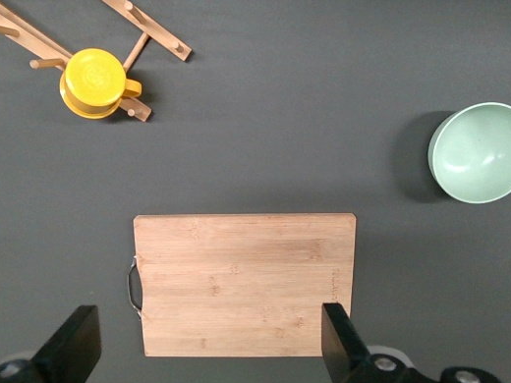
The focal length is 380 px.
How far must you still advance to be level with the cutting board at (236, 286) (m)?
0.416 m.

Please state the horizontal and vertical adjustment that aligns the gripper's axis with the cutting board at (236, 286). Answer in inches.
Right: 0.4 in, down: 5.2 in.

